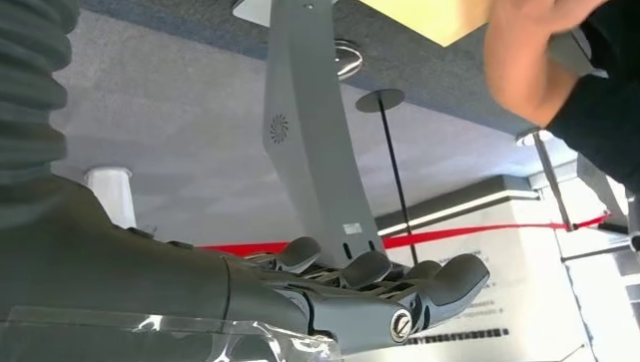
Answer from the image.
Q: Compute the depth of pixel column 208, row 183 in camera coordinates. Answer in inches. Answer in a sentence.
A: In camera coordinates, pixel column 208, row 183 has a depth of 128 in.
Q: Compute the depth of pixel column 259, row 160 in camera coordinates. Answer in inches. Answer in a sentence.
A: In camera coordinates, pixel column 259, row 160 has a depth of 117 in.
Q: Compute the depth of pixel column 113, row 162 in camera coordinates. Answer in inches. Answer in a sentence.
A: In camera coordinates, pixel column 113, row 162 has a depth of 101 in.
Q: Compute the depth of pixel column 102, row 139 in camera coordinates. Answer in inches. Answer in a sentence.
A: In camera coordinates, pixel column 102, row 139 has a depth of 90 in.
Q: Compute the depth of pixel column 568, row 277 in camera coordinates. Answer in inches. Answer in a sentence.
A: In camera coordinates, pixel column 568, row 277 has a depth of 197 in.
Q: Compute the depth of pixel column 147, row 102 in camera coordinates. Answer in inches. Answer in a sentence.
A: In camera coordinates, pixel column 147, row 102 has a depth of 79 in.
